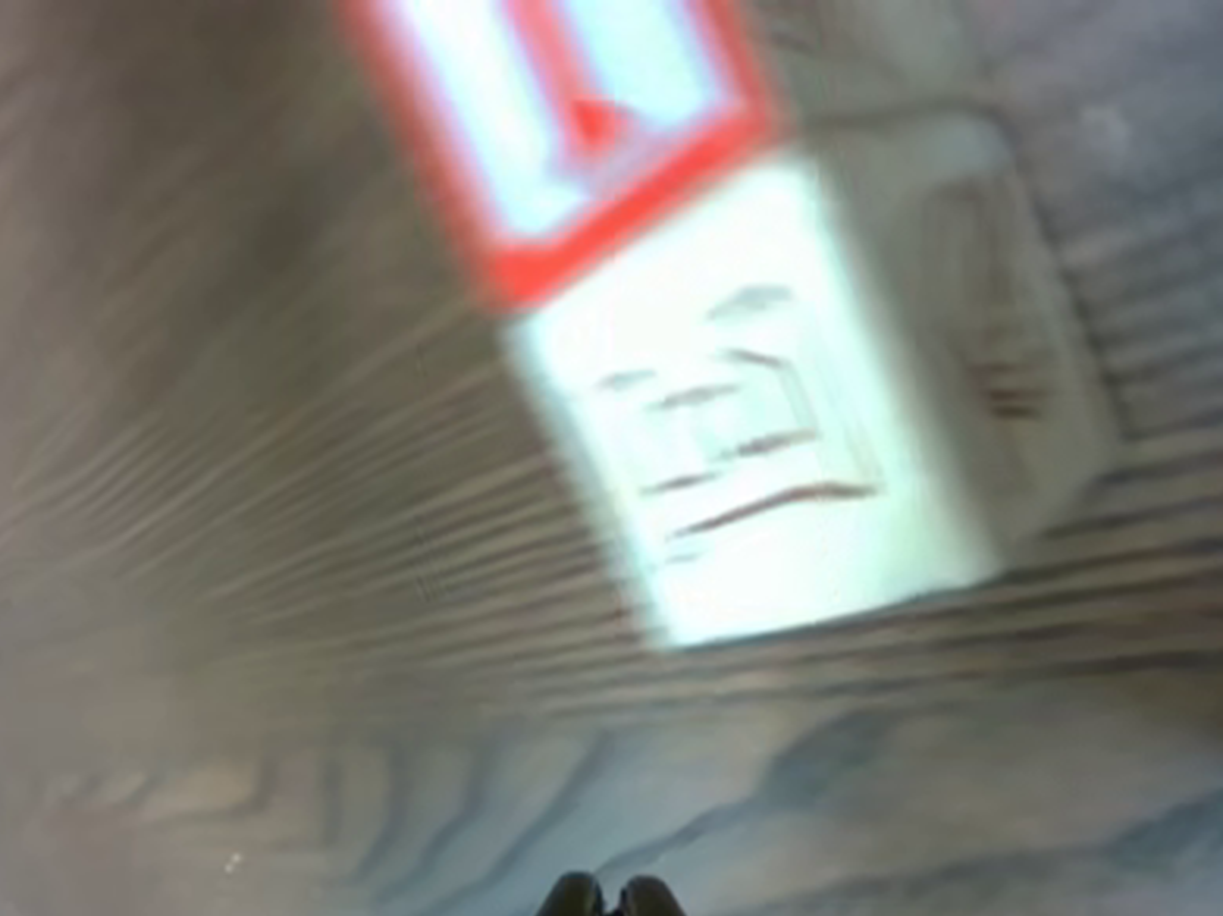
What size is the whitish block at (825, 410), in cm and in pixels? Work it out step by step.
Physical size ~ 4.6 cm
Opposite edges: (732, 177), (901, 600)
Size in pixels = sqrt((901 - 732)**2 + (600 - 177)**2) = 456 px
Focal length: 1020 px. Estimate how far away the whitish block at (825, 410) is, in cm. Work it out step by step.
Distance from the camera = focal length * physical size / size in pixels = 1020 * 4.6 / 456 = 10.3 cm
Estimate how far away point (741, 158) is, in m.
0.099
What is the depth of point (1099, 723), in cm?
9.6
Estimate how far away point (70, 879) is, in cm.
44.4
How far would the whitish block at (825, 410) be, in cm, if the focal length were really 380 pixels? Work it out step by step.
Distance from the camera = focal length * physical size / size in pixels = 380 * 4.6 / 456 = 3.8 cm
